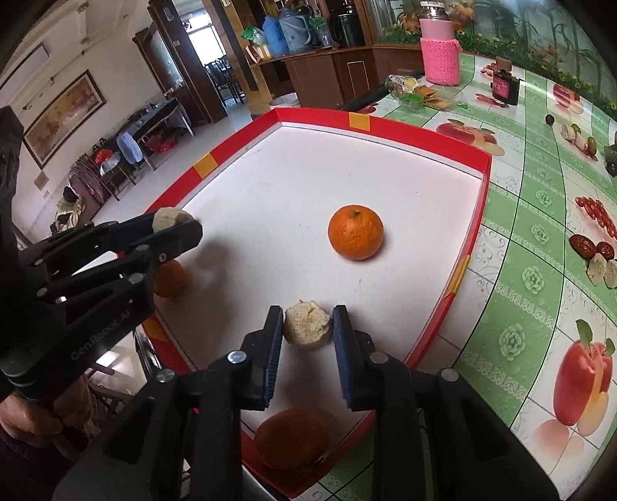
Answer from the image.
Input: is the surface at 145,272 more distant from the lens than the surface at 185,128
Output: nope
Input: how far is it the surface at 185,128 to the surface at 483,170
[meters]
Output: ~4.275m
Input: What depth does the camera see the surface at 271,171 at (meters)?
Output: ~0.224m
